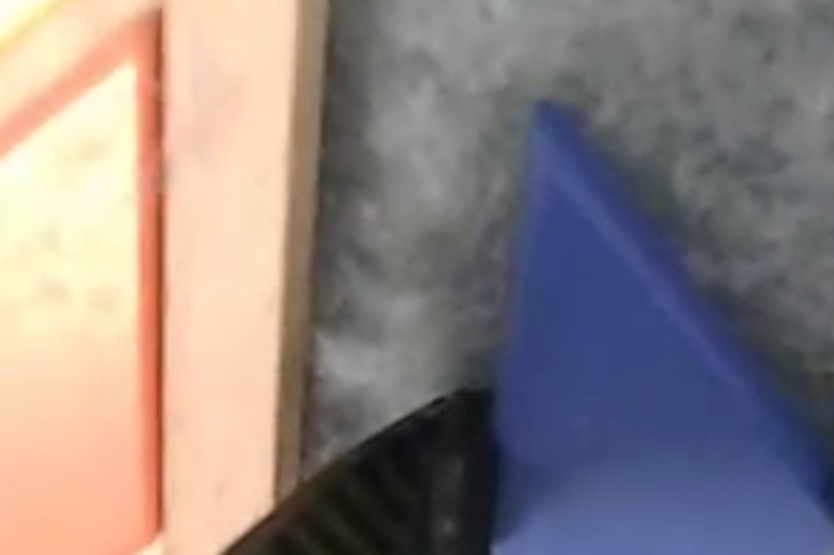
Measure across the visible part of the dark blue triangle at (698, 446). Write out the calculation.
Actual span ≈ 3.1 cm
Edges: (495, 419), (830, 464)
Apparent span = √((830 − 495)² + (464 − 419)²) = 338 px
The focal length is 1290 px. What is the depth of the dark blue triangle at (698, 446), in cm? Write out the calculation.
Distance = focal length × actual span ÷ apparent span = 1290 × 3.1 ÷ 338 = 11.8 cm
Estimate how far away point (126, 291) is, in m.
0.108
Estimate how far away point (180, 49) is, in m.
0.098
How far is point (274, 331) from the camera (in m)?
0.109
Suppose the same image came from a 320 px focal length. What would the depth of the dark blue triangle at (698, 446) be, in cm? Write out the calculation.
Distance = focal length × actual span ÷ apparent span = 320 × 3.1 ÷ 338 = 2.9 cm
